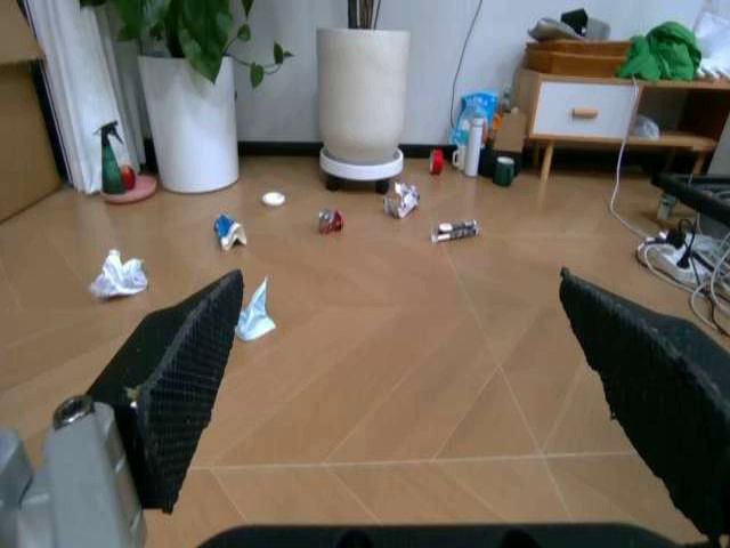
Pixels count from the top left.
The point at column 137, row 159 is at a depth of 1.7 m.
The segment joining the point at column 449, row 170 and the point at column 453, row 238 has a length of 0.7 m.
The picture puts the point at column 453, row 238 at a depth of 1.3 m.
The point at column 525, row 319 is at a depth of 1.0 m.
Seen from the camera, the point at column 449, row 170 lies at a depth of 2.0 m.
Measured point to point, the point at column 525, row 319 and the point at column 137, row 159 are 1.8 m apart.
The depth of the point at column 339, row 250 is 1.2 m.
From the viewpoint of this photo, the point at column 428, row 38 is 1.9 m away.
